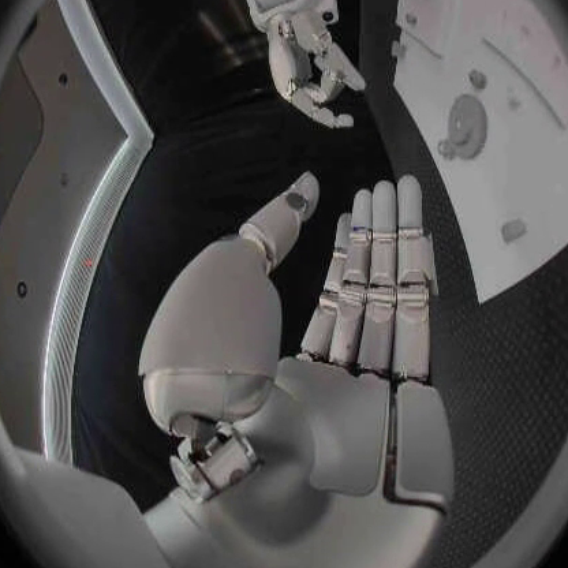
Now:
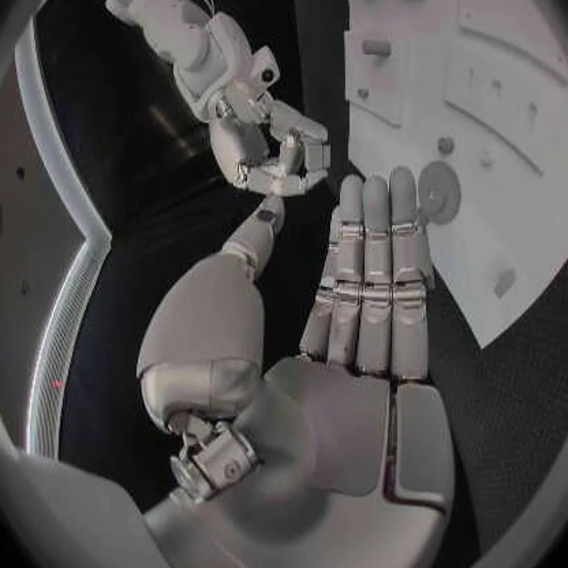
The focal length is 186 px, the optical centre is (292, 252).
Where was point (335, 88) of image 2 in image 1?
[388, 12]
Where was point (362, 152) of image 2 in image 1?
[407, 76]
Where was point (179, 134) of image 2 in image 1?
[227, 41]
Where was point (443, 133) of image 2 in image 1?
[477, 68]
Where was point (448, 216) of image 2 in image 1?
[472, 150]
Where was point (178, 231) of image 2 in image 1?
[219, 134]
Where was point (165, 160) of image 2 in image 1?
[212, 65]
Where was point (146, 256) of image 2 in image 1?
[187, 154]
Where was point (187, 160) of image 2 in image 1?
[234, 68]
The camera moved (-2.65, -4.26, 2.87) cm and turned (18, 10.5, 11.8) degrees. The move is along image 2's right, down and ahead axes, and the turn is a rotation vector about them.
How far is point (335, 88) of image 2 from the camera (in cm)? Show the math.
In image 1: (388, 12)
Lens distortion: too large to triangulate
Depth by eye ≈ 36.1 cm
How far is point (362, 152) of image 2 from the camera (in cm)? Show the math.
In image 1: (407, 76)
Lens distortion: too large to triangulate
Depth by eye ≈ 34.4 cm
